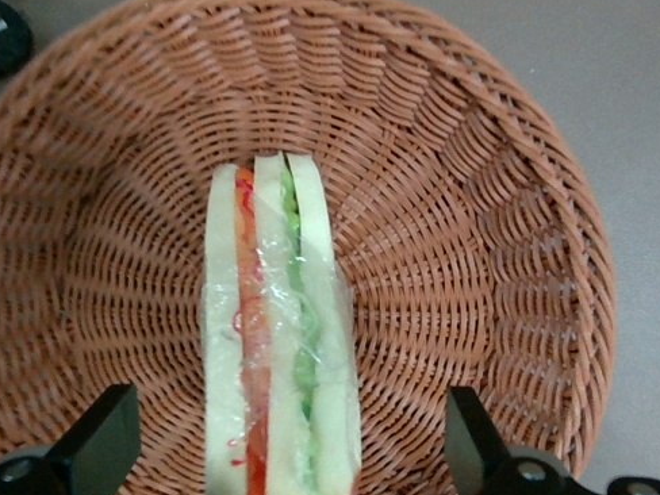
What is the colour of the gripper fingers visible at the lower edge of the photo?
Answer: The gripper fingers are black.
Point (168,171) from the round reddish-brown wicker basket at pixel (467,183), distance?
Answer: ~144 mm
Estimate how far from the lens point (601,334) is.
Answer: Estimated at 208 mm.
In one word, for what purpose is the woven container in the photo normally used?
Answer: Storage
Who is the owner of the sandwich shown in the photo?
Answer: The photo cannot tell.
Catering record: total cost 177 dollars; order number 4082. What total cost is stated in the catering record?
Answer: 177 dollars
